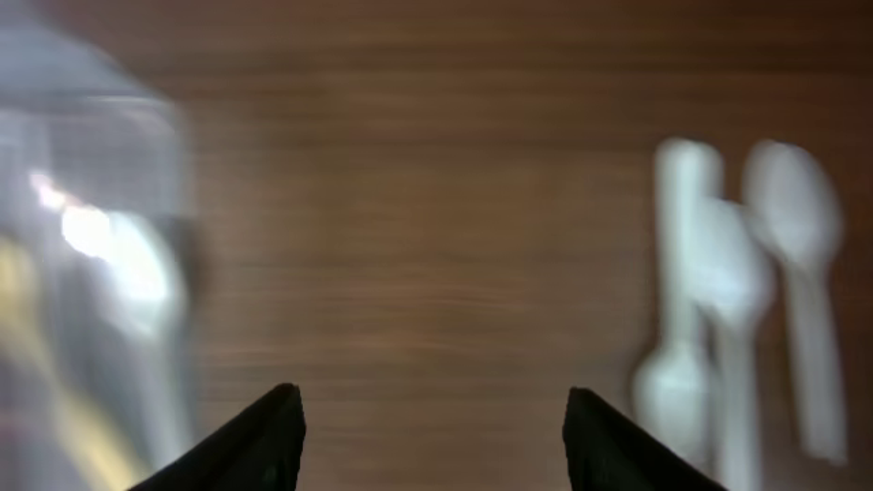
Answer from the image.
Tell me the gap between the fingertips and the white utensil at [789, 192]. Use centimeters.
24.3
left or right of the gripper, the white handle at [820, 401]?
right
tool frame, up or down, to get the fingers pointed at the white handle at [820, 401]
down
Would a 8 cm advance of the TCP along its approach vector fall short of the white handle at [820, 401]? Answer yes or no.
Yes.
